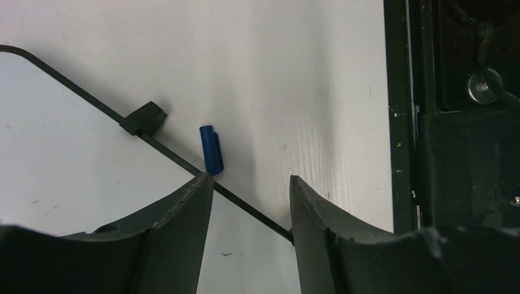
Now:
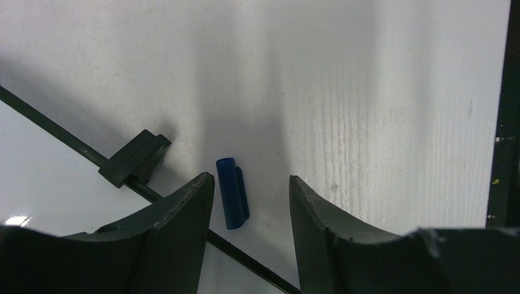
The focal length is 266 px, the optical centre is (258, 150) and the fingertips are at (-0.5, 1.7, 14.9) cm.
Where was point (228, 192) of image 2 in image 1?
[208, 150]
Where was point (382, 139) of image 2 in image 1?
[315, 111]
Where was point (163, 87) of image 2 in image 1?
[162, 76]
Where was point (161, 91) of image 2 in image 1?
[160, 80]
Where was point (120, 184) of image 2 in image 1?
[134, 134]
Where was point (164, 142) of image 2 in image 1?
[163, 112]
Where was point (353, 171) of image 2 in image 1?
[297, 134]
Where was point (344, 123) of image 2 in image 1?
[288, 100]
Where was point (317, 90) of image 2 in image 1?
[270, 78]
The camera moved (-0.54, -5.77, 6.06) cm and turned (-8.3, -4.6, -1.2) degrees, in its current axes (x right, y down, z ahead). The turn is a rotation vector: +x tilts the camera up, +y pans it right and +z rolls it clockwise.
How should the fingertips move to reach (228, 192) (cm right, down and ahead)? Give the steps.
In image 1: (208, 150)
Lens distortion: small
With the camera's turn undone = (208, 150) rotated by (8.3, 4.6, 1.2) degrees = (230, 111)
Shift in y = 111 - 192 = -81 px
Pixels from centre = 111 - 150 = -39 px
Depth = (focal length * move down - pixels from centre * move ahead) / shift = (266 * (-5.77) - (-39) * 6.06) / (-81) = (-1534.82 - (-236.34)) / (-81) = -1298.48 / (-81) = 16.0 cm
Right of the camera = (x - centre x) * depth / focal length = (228 - 258) * 16.0 / 266 = -1.8 cm
Down from the camera = (y - centre y) * depth / focal length = (192 - 150) * 16.0 / 266 = 2.5 cm
Offset = (right, down, depth) - fingertips = (-1.8, 2.5, 16.0) - (-0.5, 1.7, 14.9) = (-1.3, 0.8, 1.1) cm
Between the fingers? maybe
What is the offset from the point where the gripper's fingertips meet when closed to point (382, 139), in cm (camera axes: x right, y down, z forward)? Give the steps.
In image 1: (315, 111)
Lens distortion: small
With the camera's turn undone = (315, 111) rotated by (8.3, 4.6, 1.2) degrees = (341, 71)
Shift in y = 71 - 139 = -68 px
Pixels from centre = 71 - 150 = -79 px
Depth = (focal length * move down - pixels from centre * move ahead) / shift = (266 * (-5.77) - (-79) * 6.06) / (-68) = (-1534.82 - (-478.74)) / (-68) = -1056.08 / (-68) = 15.5 cm
Right of the camera = (x - centre x) * depth / focal length = (382 - 258) * 15.5 / 266 = 7.2 cm
Down from the camera = (y - centre y) * depth / focal length = (139 - 150) * 15.5 / 266 = -0.6 cm
Offset = (right, down, depth) - fingertips = (7.2, -0.6, 15.5) - (-0.5, 1.7, 14.9) = (7.7, -2.3, 0.6) cm
Between the fingers? no
